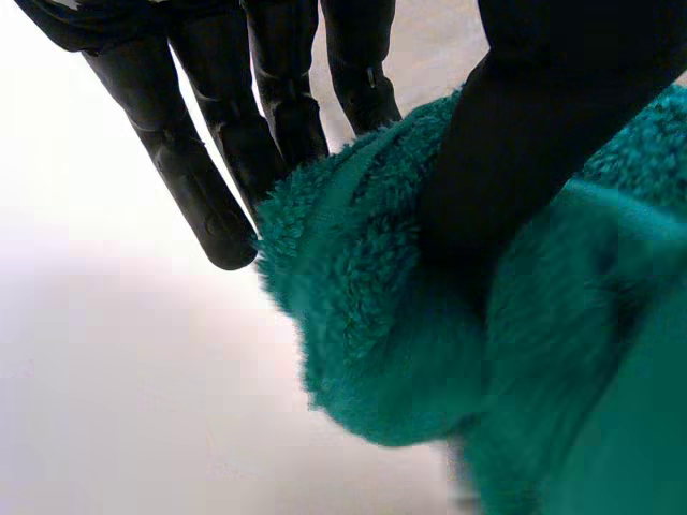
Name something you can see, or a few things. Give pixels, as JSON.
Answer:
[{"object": "green towel", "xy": [408, 321]}]

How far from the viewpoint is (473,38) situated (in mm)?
508

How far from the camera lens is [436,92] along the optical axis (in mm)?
515
